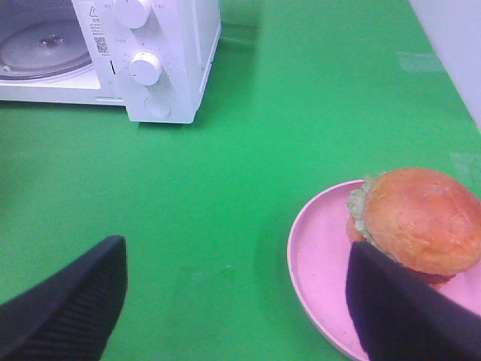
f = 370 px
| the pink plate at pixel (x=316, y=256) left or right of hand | Right. |
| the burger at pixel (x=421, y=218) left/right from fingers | 14 cm right. |
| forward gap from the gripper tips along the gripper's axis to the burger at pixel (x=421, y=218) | 15 cm. |
